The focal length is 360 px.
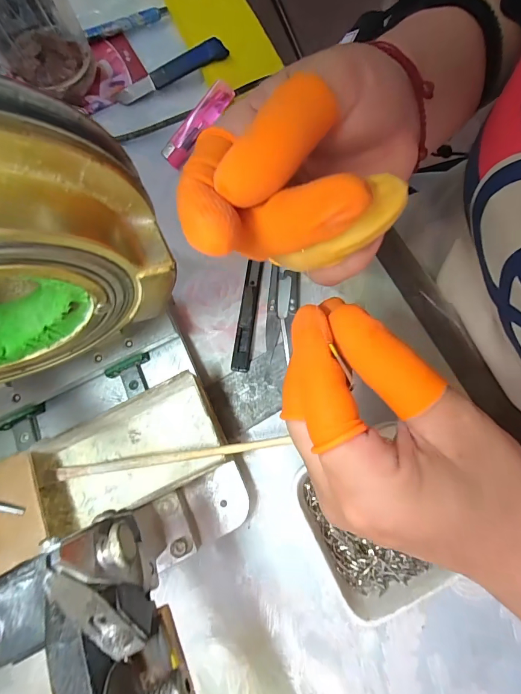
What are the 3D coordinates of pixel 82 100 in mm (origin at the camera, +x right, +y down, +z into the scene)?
(-167, -233, 309)

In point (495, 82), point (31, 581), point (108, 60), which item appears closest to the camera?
point (31, 581)

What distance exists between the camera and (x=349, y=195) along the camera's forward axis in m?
0.094

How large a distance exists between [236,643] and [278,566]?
44 mm

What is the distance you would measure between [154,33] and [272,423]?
0.384 meters

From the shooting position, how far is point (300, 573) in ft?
0.766

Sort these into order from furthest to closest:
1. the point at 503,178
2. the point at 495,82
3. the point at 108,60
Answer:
the point at 108,60
the point at 495,82
the point at 503,178

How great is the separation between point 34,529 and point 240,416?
0.122 metres

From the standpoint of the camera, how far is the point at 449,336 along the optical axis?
26.2 centimetres

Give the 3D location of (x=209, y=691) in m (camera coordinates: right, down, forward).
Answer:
(-0.029, 0.185, 0.222)

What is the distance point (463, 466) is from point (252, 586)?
0.169 m

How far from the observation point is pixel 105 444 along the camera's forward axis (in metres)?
0.227

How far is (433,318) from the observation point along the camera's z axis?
26.3 cm

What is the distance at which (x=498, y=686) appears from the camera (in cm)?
21.8

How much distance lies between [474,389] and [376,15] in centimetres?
27.2

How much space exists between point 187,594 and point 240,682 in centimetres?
5.1

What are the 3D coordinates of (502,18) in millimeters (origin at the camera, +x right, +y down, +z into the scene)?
(138, -188, 191)

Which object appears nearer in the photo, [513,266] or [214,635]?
[513,266]

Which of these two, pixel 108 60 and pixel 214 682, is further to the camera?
pixel 108 60

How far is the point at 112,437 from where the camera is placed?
227 millimetres

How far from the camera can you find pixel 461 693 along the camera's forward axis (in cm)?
21.8

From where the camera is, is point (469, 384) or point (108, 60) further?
point (108, 60)

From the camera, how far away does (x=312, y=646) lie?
0.745ft
